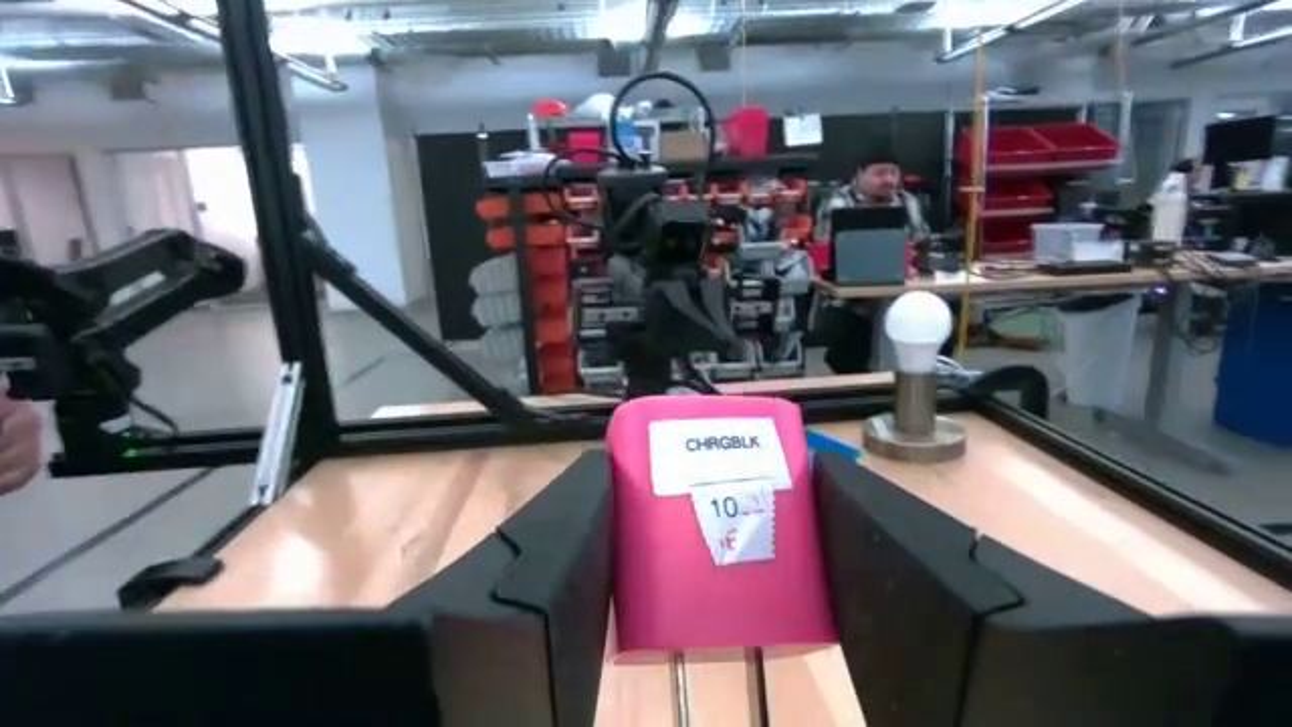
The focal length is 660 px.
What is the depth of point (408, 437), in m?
0.705
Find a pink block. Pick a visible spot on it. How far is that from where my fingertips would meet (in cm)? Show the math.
Where the fingertips would meet: at (712, 478), depth ~ 10.9 cm
Pink block: at (693, 604), depth ~ 8.9 cm
Forward = object depth - fingertip depth = 8.9 - 10.9 = -2.0 cm
Right of the fingertips ~ -0.5 cm
Down from the fingertips ~ 1.4 cm
Distance = sqrt(forward**2 + right**2 + down**2) = sqrt((-2.0)**2 + (-0.5)**2 + 1.4**2) = 2.5 cm
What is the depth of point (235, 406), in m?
2.962
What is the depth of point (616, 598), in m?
0.093
